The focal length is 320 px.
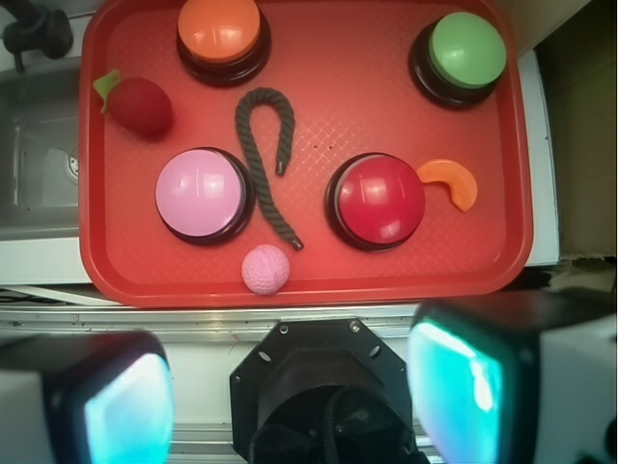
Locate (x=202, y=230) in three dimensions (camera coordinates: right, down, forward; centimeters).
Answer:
(-7.5, -0.5, 26.1)

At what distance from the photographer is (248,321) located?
28.5 centimetres

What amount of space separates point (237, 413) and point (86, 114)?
11.67 inches

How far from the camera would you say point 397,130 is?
0.291 metres

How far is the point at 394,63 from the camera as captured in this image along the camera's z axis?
29.3 cm

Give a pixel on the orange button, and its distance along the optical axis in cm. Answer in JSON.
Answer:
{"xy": [220, 29], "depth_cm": 25.4}

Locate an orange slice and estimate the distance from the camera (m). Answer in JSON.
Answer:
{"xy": [452, 181], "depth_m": 0.282}

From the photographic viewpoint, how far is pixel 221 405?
0.283 metres

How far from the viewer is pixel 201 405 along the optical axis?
0.283 metres

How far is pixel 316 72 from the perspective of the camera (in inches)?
11.45

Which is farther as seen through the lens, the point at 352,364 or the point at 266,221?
the point at 266,221

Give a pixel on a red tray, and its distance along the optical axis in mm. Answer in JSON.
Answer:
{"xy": [309, 275], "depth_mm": 285}

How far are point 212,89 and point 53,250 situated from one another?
0.215m

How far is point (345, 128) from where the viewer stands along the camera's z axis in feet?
0.951

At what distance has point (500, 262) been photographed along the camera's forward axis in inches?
11.32

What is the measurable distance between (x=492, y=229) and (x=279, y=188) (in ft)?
0.666

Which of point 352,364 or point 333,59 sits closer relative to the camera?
point 352,364

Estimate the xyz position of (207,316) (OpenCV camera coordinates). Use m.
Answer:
(-0.077, 0.072, 0.284)

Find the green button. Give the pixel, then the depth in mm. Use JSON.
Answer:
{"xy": [466, 50], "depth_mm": 258}

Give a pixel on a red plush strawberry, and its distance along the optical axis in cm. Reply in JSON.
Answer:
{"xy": [142, 105], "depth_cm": 25.6}

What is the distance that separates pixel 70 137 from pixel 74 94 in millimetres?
43

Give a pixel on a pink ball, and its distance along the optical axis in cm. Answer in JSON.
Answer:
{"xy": [266, 268], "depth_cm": 25.5}
